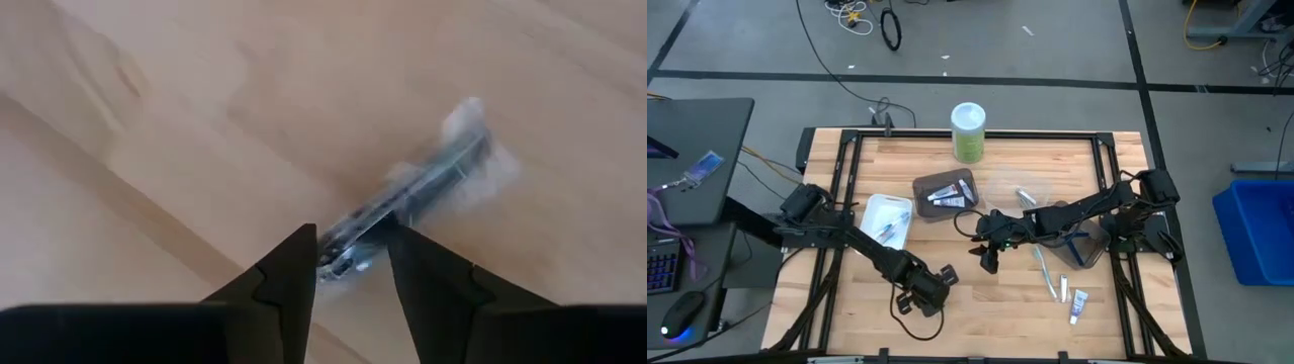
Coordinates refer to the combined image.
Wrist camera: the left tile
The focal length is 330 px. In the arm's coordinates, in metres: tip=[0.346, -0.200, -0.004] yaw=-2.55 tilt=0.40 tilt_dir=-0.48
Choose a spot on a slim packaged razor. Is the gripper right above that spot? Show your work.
Slim packaged razor: pixel (404, 206)
Spot straight below the gripper: (356, 242)
Offset right in the image ≈ 0.016 m
Offset up in the image ≈ 0.012 m
Image right, in the arm's axes = (cos(yaw), sin(yaw)) = (cos(-2.55), sin(-2.55)) = (-0.830, -0.558)
Image up, in the arm's axes = (-sin(yaw), cos(yaw)) = (0.558, -0.830)
Move = offset right × image right + offset up × image up = 0.016 × (-0.830, -0.558) + 0.012 × (0.558, -0.830) = (-0.007, -0.019) m
Target = tip + move = (0.346, -0.200) + (-0.007, -0.019) = (0.339, -0.219) m
Distance to move = √((-0.007)² + (-0.019)²) = 0.02025 m
Lined up (within 0.02 m)? 0.02025 ≥ 0.02, so no
